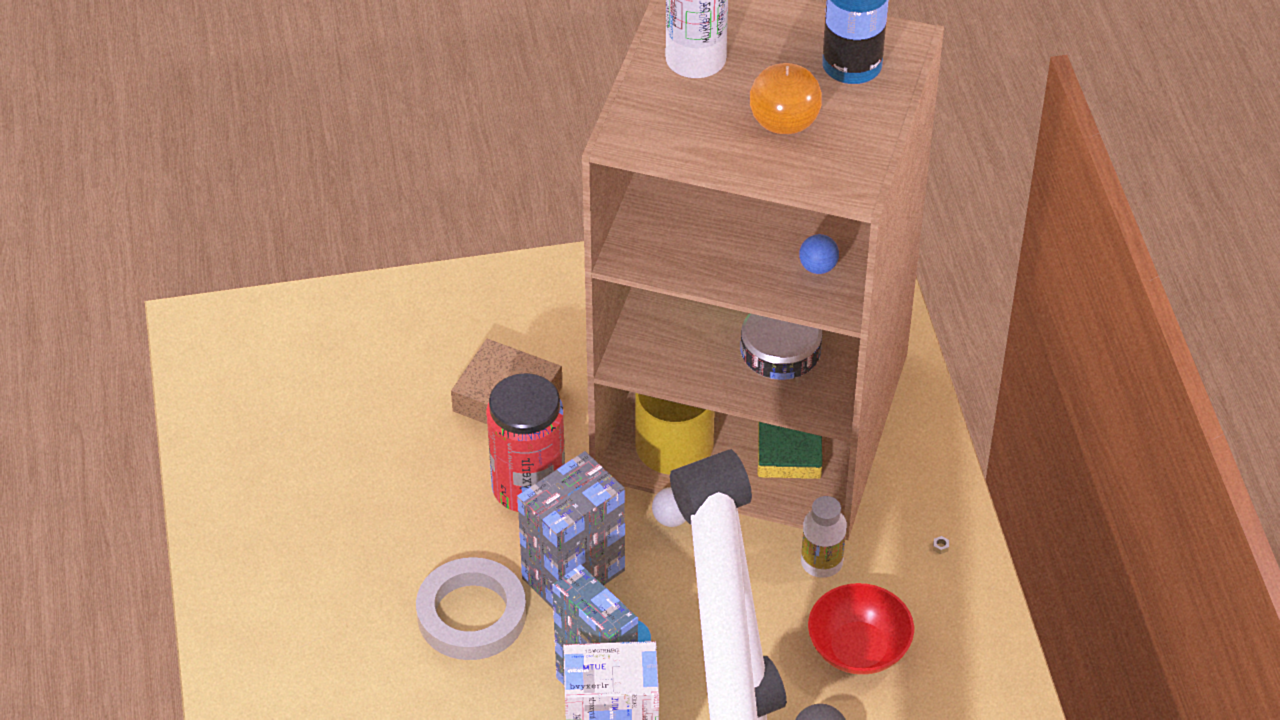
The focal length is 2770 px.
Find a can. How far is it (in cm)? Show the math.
Pixel: (779, 347)
Edges: (741, 341), (818, 359)
Apparent size = √((818 - 741)² + (359 - 341)²) = 79 px
Actual size ≈ 8.2 cm
Depth = focal length · actual size / apparent size = 2770 · 8.2 / 79 = 287.5 cm
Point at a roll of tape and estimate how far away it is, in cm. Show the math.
Pixel: (472, 640)
Edges: (416, 608), (525, 608)
Apparent size = 525 - 416 = 109 px
Actual size ≈ 11.4 cm
Depth = focal length · actual size / apparent size = 2770 · 11.4 / 109 = 289.7 cm
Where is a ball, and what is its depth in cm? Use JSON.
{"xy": [667, 509], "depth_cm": 296.3}
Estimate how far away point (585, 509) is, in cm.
282.6
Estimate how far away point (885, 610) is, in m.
2.900
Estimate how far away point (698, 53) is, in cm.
269.6
